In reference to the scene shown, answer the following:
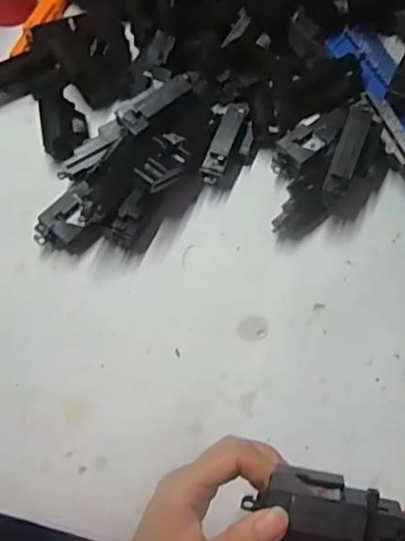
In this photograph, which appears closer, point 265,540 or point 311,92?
point 265,540

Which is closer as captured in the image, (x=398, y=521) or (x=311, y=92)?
(x=398, y=521)

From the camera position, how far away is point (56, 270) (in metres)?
0.548

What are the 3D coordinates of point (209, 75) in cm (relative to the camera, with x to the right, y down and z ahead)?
(1.3, -21.3, 60.6)

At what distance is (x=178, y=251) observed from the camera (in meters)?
0.545

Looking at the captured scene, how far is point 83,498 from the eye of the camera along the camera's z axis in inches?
17.32

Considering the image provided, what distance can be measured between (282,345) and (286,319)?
2.5 centimetres

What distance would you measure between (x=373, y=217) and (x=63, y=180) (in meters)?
0.323

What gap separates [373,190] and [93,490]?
38.6cm

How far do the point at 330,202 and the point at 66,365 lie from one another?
282 mm

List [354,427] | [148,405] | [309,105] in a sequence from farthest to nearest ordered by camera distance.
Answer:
[309,105] > [148,405] > [354,427]

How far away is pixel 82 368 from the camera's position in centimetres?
49.4

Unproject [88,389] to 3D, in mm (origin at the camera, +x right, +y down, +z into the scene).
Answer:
(-95, 105, 484)

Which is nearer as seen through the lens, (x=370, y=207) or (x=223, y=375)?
(x=223, y=375)

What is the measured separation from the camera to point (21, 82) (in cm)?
65.1

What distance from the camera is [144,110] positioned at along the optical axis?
0.547m

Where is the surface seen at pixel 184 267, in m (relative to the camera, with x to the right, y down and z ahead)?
(-0.014, -0.002, 0.536)

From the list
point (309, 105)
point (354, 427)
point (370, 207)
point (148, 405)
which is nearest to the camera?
point (354, 427)

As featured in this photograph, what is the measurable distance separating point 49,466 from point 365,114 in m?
0.417

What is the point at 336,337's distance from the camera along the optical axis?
466mm

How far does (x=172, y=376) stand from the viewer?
47.9cm

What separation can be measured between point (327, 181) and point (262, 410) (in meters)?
0.217

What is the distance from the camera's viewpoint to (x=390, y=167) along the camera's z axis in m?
0.543
